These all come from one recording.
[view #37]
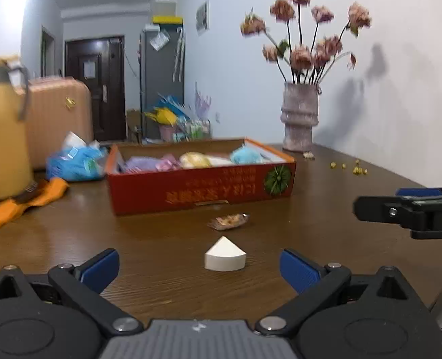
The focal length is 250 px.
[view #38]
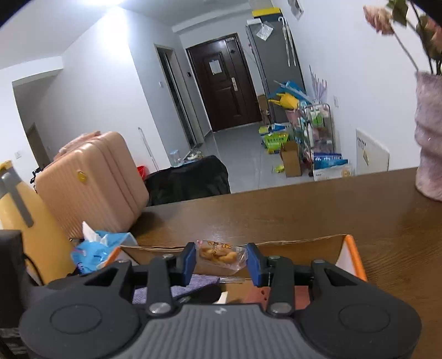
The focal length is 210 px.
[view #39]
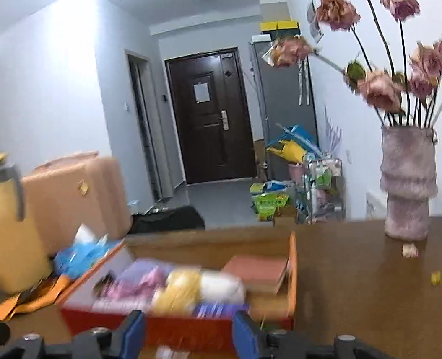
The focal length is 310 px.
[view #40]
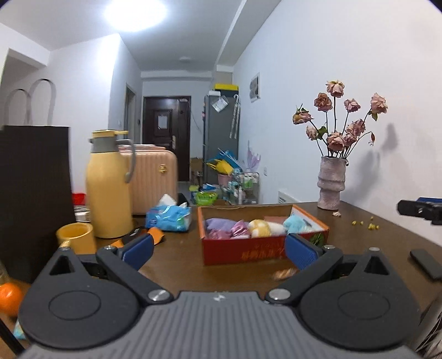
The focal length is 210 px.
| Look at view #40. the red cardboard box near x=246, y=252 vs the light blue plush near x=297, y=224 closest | the red cardboard box |
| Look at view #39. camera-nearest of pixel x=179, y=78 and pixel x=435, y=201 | pixel x=435, y=201 |
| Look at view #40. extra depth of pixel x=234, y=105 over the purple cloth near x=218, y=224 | 103.3 inches |
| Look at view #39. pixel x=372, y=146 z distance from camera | 56.2 inches |
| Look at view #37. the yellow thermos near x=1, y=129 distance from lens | 14.2 inches |
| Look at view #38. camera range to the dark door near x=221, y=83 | 156.4 inches |
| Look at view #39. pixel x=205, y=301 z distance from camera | 16.7 inches |
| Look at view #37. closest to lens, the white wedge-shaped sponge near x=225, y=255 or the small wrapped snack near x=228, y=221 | the white wedge-shaped sponge |
